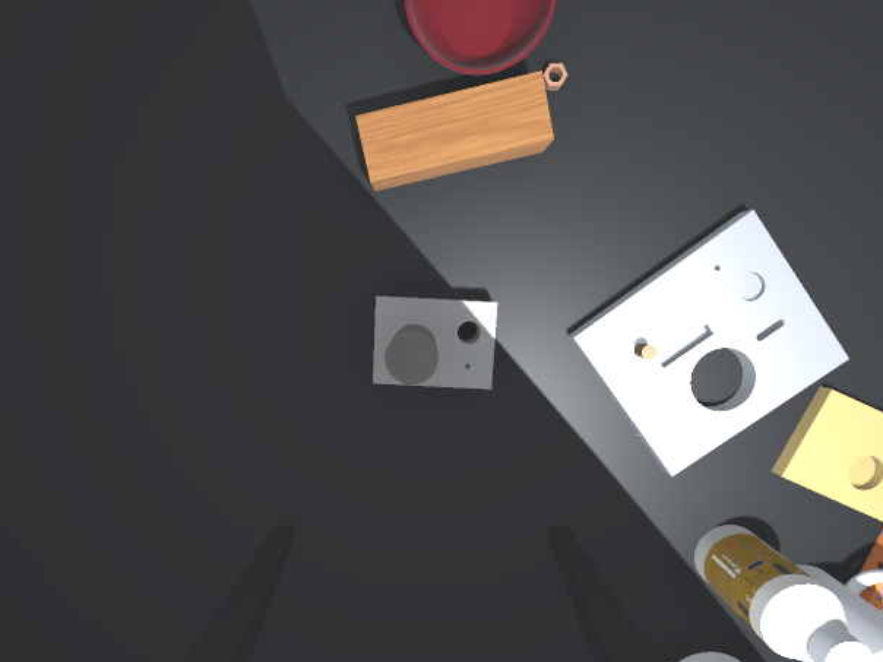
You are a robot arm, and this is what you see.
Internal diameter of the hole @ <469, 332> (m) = 0.018 m
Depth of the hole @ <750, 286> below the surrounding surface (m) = 0.004 m
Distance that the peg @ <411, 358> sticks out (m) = 0.067 m
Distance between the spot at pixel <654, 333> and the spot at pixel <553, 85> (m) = 0.210 m
